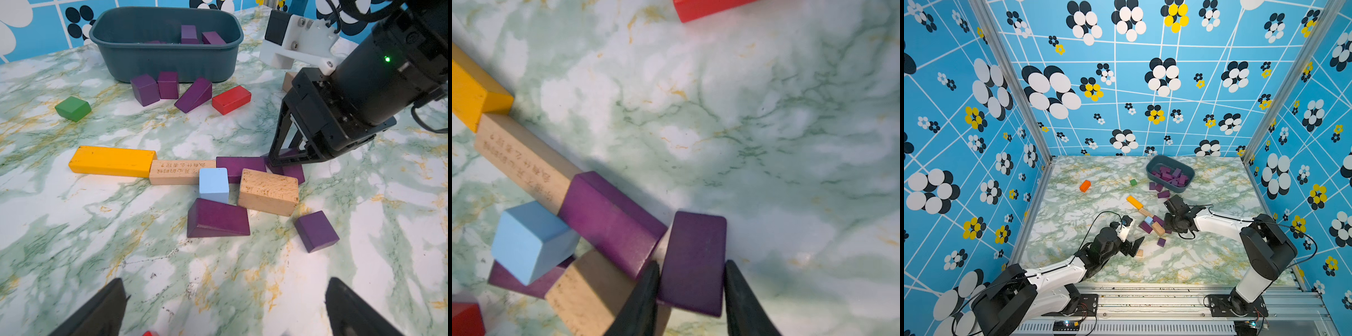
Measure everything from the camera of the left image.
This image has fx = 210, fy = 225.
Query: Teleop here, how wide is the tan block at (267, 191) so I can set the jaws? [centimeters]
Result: 3.9 centimeters.
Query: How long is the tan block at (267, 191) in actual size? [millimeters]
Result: 59 millimeters.
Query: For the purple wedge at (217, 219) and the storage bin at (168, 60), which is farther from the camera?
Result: The storage bin.
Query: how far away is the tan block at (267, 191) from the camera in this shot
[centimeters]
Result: 21.0 centimeters.
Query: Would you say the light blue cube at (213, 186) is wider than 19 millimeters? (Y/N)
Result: Y.
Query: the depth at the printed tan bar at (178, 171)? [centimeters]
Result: 23.4 centimeters.
